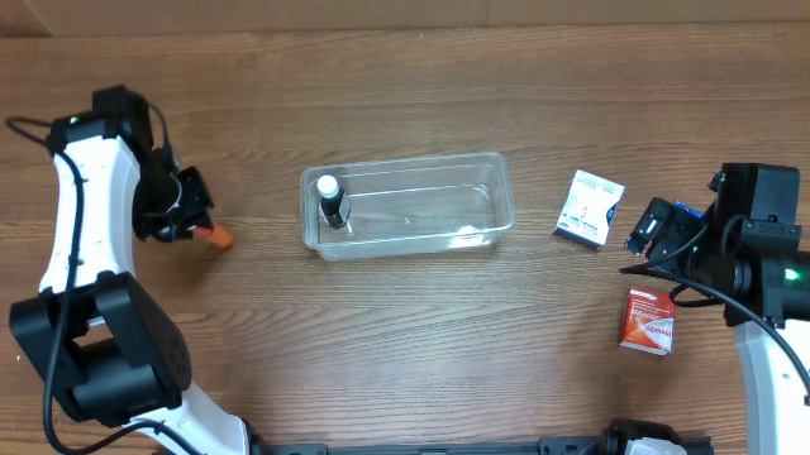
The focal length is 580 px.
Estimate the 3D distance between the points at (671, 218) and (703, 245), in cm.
5.4
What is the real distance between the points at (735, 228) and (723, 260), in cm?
5.8
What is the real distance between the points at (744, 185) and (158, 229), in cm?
65.0
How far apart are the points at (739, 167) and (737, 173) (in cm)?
0.6
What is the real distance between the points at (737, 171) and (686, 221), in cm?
11.1
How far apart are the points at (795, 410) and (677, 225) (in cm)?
24.8
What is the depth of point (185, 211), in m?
0.733
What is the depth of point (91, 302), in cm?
46.4
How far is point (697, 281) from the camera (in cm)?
57.4
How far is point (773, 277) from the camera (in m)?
0.441
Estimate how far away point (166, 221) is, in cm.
72.8
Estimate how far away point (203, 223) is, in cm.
75.8
